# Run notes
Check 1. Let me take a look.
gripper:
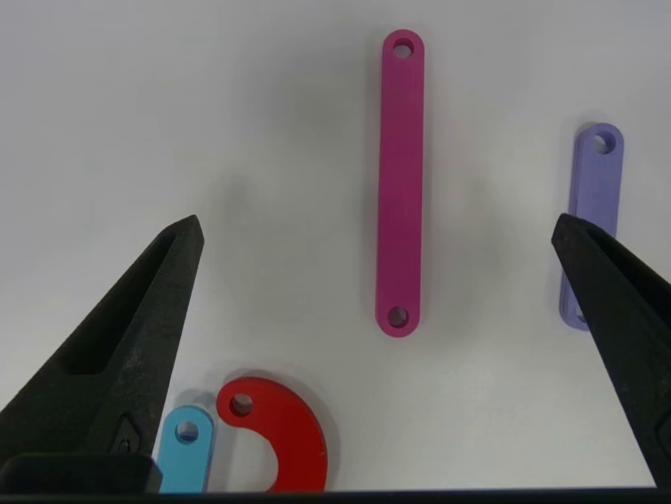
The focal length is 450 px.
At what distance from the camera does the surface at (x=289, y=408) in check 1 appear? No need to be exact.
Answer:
0.19m
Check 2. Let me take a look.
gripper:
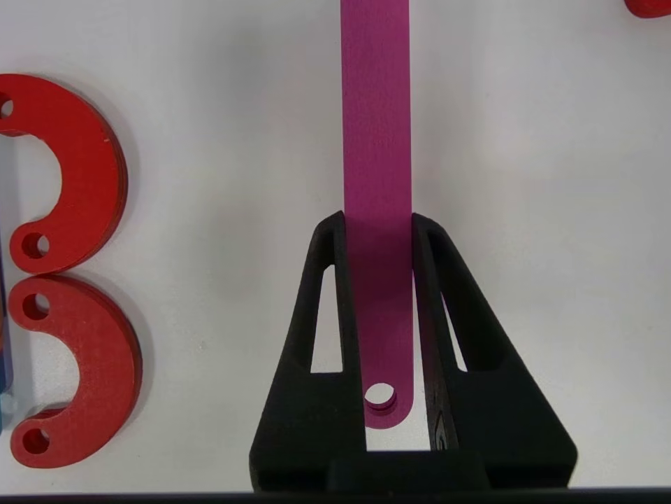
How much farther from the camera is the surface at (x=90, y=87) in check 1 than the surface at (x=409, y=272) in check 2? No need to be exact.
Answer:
0.08m
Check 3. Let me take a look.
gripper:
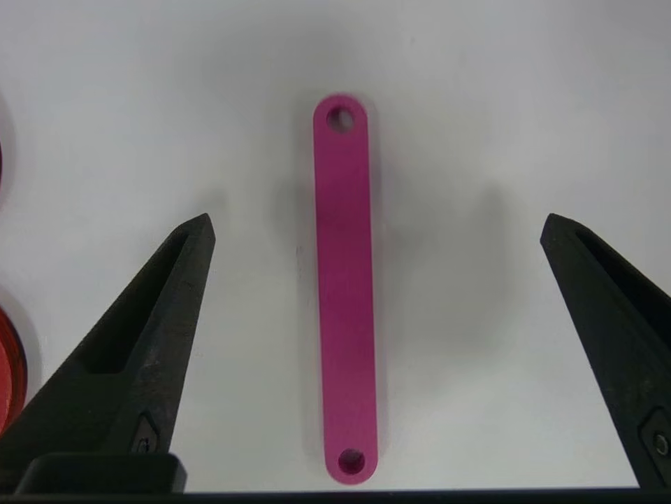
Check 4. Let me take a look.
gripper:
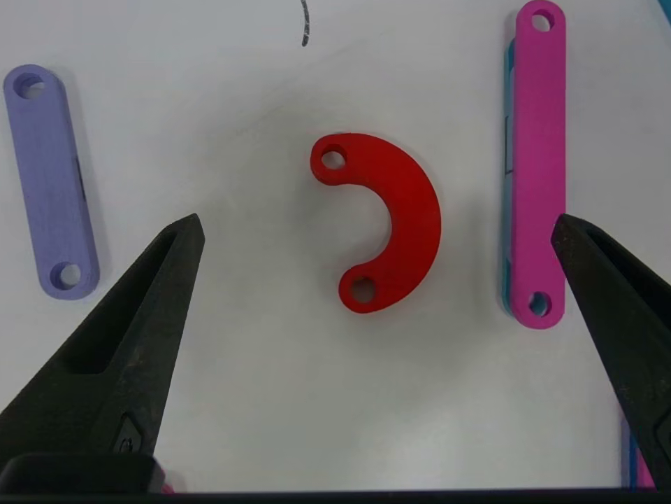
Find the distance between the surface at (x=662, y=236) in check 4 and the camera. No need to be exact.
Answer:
0.18m
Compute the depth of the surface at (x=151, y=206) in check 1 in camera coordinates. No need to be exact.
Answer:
0.20m
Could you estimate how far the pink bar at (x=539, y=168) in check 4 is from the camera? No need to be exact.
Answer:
0.17m
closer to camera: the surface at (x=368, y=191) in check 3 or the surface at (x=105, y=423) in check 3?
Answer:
The surface at (x=105, y=423) in check 3
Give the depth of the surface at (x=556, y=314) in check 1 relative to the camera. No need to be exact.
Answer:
0.19m
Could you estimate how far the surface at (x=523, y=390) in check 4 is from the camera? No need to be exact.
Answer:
0.17m
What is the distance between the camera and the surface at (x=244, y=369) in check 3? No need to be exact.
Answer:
0.16m
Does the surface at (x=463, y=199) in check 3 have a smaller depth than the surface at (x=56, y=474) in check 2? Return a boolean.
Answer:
True
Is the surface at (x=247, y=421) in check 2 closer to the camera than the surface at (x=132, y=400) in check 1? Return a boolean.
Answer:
False
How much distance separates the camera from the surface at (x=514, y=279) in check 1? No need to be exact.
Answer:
0.19m
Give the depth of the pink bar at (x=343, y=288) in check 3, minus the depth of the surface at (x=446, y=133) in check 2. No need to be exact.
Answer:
-0.02m
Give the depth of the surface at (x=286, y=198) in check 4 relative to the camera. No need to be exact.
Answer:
0.18m
